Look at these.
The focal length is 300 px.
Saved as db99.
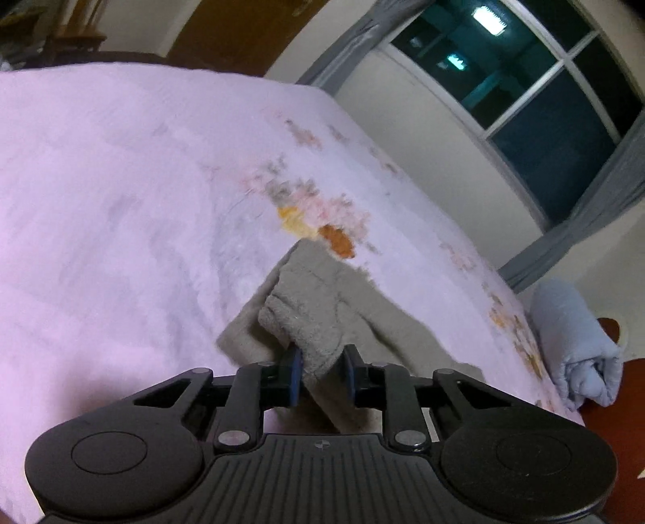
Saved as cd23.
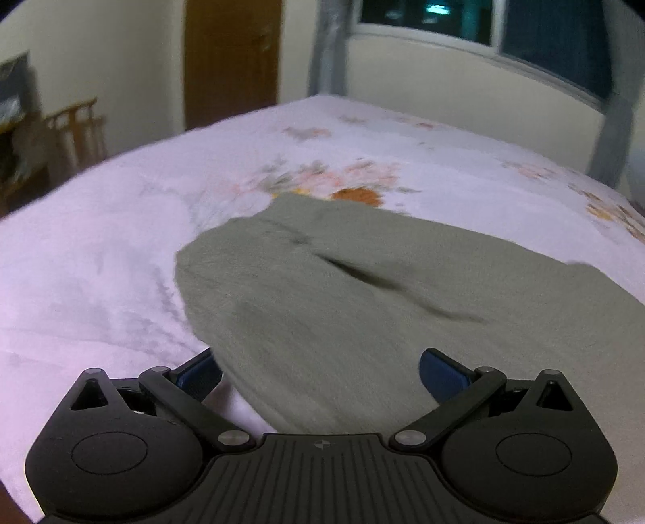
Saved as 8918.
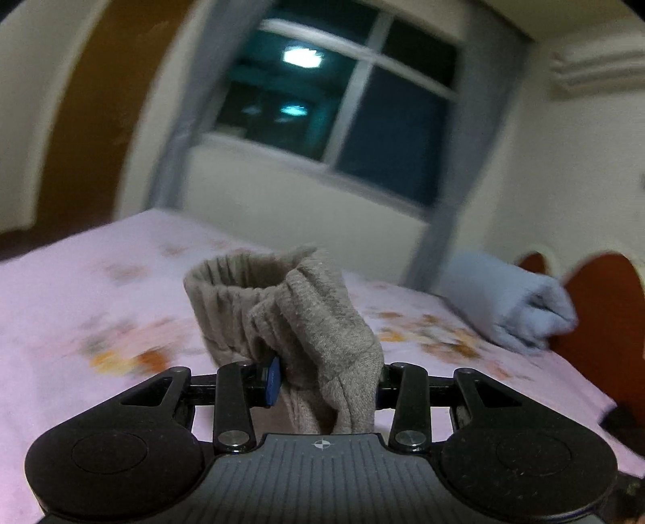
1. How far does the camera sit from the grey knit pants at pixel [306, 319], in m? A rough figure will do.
0.13
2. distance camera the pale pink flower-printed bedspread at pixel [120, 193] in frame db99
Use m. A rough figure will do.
0.19
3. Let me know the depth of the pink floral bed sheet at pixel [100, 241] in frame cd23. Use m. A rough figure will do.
0.23
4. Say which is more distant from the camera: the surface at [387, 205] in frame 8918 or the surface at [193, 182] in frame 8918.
surface at [387, 205] in frame 8918
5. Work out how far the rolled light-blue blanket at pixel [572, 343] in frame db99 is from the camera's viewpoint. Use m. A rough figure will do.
0.84
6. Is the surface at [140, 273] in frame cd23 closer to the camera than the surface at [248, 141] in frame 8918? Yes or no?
yes
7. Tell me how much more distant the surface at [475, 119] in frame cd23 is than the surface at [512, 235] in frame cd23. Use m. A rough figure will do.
1.01
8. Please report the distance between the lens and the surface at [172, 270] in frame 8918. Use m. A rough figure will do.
0.71
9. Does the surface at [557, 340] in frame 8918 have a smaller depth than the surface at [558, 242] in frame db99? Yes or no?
yes
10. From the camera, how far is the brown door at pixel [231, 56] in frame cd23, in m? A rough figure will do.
1.50
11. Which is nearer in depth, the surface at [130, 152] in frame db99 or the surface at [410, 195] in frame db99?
surface at [130, 152] in frame db99
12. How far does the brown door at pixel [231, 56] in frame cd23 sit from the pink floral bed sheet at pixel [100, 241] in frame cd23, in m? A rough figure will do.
1.93
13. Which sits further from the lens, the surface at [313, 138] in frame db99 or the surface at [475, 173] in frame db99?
surface at [475, 173] in frame db99
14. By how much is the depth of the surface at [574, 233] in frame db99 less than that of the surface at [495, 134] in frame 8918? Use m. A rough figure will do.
0.31
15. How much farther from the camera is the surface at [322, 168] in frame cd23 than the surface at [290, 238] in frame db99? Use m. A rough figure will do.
0.09
